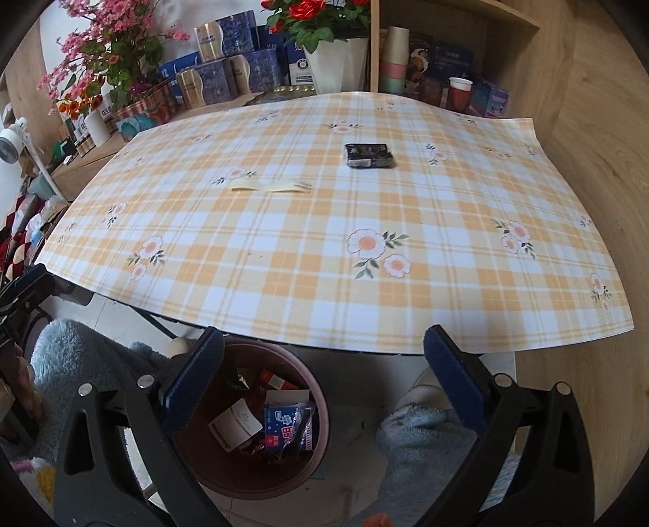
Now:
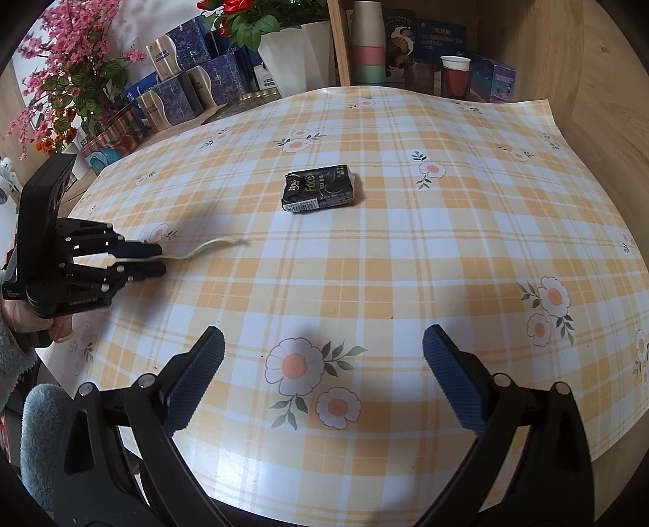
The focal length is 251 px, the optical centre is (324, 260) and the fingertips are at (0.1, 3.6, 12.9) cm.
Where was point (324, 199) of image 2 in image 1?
[375, 160]
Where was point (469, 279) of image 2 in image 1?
[464, 212]
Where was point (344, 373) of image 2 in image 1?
[398, 247]
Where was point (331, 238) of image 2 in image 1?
[379, 183]
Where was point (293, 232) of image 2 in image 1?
[353, 177]
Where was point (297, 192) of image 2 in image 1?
[357, 154]
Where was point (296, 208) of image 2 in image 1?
[356, 164]
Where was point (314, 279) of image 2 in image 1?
[373, 201]
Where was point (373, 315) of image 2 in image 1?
[410, 221]
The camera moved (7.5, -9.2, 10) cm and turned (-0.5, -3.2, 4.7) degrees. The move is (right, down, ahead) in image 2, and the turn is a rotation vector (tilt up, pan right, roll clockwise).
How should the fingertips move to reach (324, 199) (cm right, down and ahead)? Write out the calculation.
Same point in image 1: (375, 160)
Lens distortion: too large to triangulate
Depth ≈ 21.2 cm
Right of the camera ≈ -0.1 cm
Down from the camera ≈ -5.3 cm
Offset = (right, down, depth) - fingertips = (-0.1, -5.3, 21.2) - (0.1, 3.6, 12.9) = (-0.2, -8.9, 8.3) cm
Between the fingers? no
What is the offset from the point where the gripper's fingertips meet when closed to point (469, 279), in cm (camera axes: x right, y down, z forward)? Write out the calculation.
Same point in image 1: (464, 212)
Lens distortion: too large to triangulate
Depth ≈ 16.6 cm
Right of the camera ≈ 10.9 cm
Down from the camera ≈ 1.5 cm
Offset = (right, down, depth) - fingertips = (10.9, 1.5, 16.6) - (0.1, 3.6, 12.9) = (10.8, -2.1, 3.7) cm
Between the fingers? no
